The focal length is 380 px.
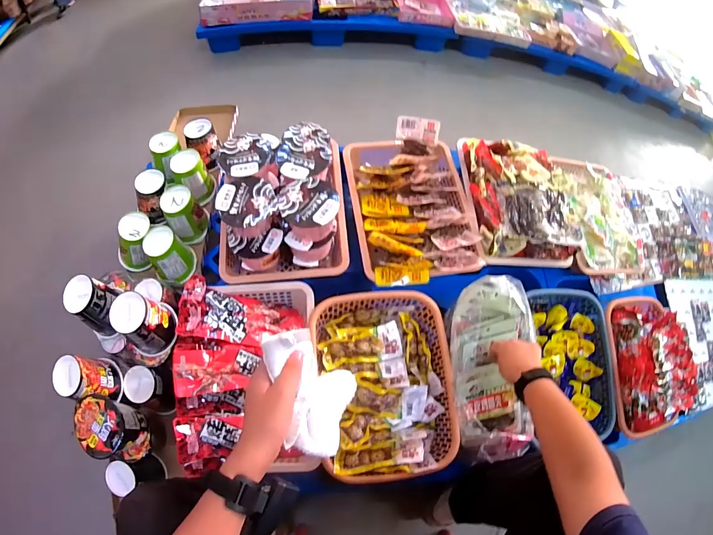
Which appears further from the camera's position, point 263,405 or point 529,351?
point 529,351

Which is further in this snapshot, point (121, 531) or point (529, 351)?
point (529, 351)

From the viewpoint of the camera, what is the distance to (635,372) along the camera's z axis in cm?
64.1

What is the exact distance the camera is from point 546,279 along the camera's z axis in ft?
2.81

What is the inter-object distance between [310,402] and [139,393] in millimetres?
399

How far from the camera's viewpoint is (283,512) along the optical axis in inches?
13.69

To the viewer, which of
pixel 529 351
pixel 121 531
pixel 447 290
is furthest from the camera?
pixel 447 290

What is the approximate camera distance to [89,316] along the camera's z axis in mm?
539

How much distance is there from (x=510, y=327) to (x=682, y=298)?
0.81 metres

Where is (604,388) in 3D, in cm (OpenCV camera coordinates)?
(55.8, 25.8, 69.3)

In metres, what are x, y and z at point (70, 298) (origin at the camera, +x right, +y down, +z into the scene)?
(-0.476, 0.039, 0.505)

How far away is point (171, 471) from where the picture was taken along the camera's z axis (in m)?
0.64

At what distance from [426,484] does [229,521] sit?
1.762 ft

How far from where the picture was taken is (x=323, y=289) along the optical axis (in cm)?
76.8

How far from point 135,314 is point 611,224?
3.536ft

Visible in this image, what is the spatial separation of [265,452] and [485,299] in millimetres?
492

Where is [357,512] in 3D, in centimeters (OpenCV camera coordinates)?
(0.1, 55.0, 73.7)

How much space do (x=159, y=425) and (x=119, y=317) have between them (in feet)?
0.93

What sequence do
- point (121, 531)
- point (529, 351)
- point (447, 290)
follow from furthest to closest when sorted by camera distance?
point (447, 290) → point (529, 351) → point (121, 531)

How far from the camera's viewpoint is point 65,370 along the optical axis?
470 millimetres

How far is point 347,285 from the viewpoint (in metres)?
0.77

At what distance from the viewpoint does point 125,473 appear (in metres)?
0.52
